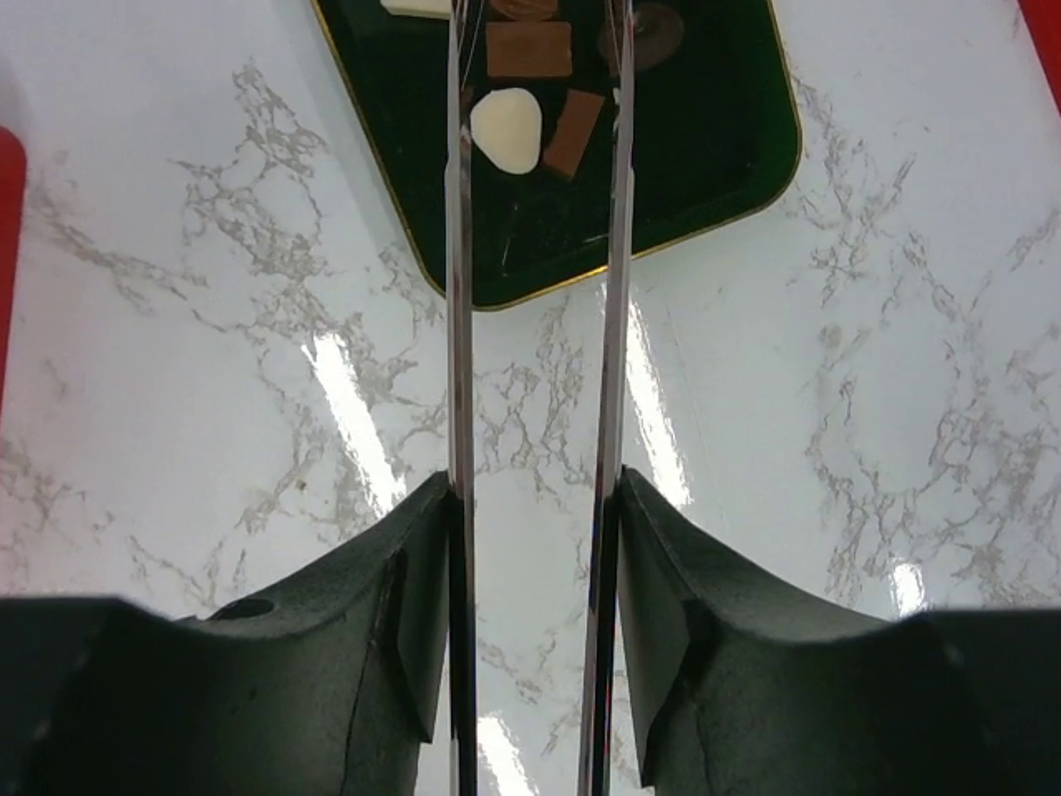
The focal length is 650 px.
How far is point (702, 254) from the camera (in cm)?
32.1
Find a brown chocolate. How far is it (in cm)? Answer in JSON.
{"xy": [521, 48], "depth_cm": 26.9}
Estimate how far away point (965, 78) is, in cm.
31.8
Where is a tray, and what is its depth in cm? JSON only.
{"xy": [717, 125], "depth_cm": 30.4}
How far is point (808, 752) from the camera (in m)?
0.049
